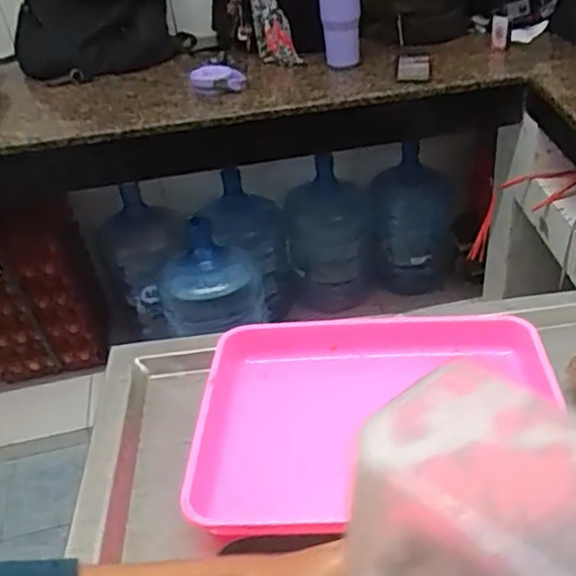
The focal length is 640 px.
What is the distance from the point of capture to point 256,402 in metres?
0.714

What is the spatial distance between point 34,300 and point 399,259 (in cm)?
104.1

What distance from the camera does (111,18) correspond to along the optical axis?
5.299 ft

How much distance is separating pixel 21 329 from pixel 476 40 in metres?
1.422

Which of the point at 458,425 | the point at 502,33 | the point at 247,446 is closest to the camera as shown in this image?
the point at 458,425

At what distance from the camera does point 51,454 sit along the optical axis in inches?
69.07

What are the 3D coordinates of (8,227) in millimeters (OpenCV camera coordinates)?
(-661, -139, 1646)

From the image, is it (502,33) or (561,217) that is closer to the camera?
(561,217)

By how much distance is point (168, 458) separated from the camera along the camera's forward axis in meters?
0.618

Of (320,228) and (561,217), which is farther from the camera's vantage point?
(320,228)

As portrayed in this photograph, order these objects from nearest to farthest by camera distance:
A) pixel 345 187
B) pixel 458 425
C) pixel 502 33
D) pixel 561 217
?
pixel 458 425 < pixel 561 217 < pixel 502 33 < pixel 345 187

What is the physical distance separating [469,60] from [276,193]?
65.5 centimetres

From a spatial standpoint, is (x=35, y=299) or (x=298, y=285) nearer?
(x=35, y=299)

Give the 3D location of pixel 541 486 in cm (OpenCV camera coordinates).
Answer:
(10.4, 8.2, 24.7)

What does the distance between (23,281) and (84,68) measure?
0.555 metres

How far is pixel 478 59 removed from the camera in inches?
59.97

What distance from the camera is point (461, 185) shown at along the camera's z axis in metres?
1.867

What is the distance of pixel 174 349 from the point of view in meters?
0.733

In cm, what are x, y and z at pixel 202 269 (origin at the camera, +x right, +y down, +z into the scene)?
(-20.6, -4.1, 163.5)

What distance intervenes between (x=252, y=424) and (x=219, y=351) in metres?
0.088

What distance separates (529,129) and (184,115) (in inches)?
28.91

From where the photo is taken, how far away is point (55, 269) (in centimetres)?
173.9

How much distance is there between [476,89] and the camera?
1.352m
